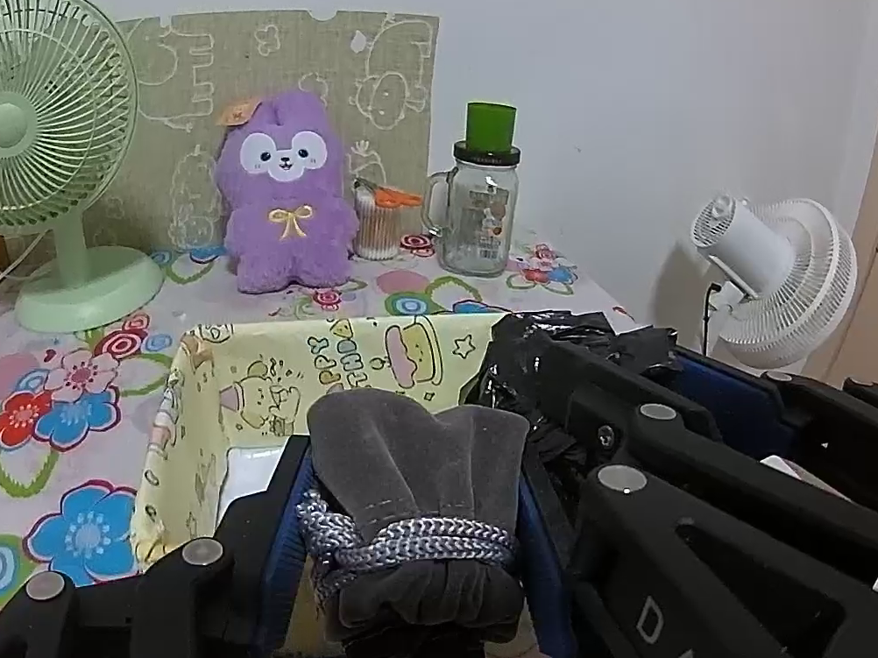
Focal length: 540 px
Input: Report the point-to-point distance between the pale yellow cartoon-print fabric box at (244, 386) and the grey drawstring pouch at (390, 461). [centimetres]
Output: 22
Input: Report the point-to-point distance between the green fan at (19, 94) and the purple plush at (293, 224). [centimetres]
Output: 29
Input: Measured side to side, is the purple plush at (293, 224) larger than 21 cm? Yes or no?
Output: no
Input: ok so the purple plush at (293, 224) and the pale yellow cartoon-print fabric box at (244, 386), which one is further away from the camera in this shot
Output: purple plush
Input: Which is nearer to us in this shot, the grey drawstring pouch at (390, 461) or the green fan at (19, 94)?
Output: grey drawstring pouch
